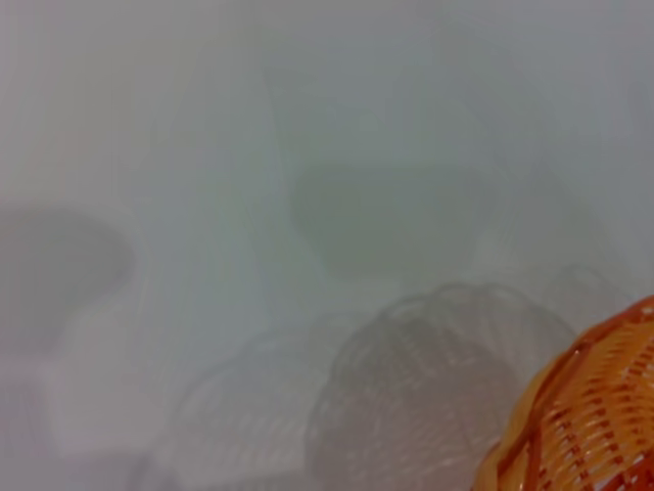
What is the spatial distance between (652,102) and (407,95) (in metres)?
0.219

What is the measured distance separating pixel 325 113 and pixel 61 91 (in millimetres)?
112

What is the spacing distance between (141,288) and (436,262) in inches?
5.36

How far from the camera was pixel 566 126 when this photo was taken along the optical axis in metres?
0.372

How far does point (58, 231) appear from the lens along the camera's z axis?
0.692 ft

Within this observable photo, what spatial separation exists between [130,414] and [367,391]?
93mm

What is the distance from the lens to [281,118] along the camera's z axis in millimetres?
270

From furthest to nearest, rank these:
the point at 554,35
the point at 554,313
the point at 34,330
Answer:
the point at 554,35 → the point at 554,313 → the point at 34,330

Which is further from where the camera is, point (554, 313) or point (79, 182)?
point (554, 313)

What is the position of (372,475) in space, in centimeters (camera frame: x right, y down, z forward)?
(2.0, 8.7, 24.1)

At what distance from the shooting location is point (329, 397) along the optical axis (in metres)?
0.242

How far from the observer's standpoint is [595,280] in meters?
0.341

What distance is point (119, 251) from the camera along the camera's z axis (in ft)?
0.720

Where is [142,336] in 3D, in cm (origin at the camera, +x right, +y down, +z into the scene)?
(-6.1, 3.0, 21.5)

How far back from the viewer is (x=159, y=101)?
243mm

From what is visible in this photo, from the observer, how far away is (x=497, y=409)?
280mm

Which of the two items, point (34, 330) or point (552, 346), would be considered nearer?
point (34, 330)
